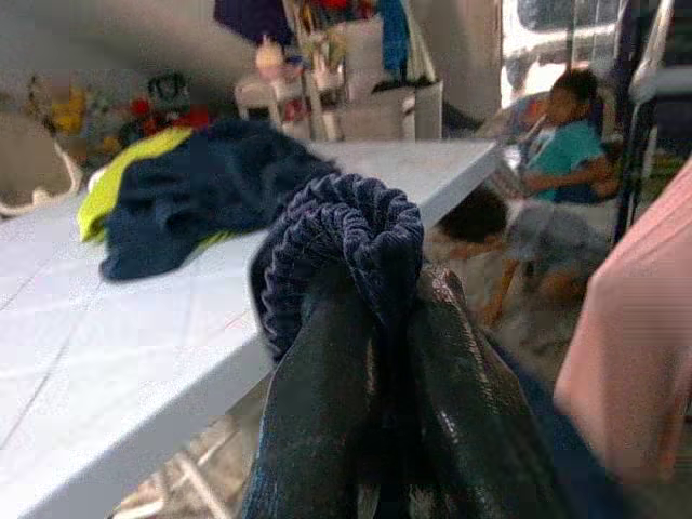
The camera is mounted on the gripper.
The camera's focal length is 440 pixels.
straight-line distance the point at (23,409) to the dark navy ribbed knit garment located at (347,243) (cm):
38.5
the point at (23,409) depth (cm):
33.7
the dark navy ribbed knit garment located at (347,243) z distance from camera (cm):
7.1
